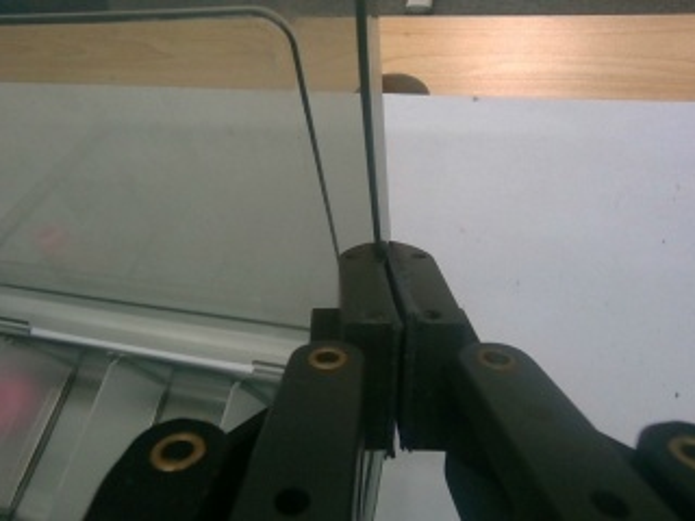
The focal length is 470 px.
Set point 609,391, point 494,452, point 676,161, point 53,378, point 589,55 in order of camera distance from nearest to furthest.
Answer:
point 494,452, point 609,391, point 53,378, point 676,161, point 589,55

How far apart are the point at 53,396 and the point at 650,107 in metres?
0.32

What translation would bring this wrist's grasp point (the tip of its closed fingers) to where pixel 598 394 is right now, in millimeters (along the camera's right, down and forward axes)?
(89, 45, 69)

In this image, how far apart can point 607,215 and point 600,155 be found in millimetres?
36

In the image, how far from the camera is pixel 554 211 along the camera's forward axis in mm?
223

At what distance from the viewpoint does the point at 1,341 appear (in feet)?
0.64

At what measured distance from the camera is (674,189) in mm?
219

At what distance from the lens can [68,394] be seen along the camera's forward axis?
20.8cm

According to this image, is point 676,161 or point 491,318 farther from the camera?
point 676,161

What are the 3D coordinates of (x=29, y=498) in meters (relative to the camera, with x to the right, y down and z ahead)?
(-0.130, 0.097, 0.189)

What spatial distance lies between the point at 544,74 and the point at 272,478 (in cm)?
30.6

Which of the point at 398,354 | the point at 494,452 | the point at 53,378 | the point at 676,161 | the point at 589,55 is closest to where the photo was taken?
the point at 494,452

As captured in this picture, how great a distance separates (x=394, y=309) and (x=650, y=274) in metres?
0.17

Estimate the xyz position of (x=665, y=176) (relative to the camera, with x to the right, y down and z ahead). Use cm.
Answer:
(14.9, -3.9, 22.3)

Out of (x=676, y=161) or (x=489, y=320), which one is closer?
(x=489, y=320)

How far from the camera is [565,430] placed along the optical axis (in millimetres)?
57

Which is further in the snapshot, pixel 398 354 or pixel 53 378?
pixel 53 378

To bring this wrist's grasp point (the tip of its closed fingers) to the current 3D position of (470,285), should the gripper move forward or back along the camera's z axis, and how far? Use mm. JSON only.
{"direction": "forward", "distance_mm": 98}

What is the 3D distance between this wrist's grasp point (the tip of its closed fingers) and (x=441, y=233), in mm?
120

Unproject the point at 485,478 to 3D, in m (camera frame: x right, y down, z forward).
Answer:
(0.018, 0.028, 0.061)

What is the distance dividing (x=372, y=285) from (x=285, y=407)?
3.7 centimetres

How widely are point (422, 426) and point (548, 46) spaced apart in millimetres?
301

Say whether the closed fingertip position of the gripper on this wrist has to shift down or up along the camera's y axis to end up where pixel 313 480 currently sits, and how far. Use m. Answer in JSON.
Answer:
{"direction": "down", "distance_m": 0.017}

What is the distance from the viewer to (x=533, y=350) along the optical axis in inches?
7.60

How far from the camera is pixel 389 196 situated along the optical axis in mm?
240

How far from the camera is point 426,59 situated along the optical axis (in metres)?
0.31

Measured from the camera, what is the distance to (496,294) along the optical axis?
0.21 meters
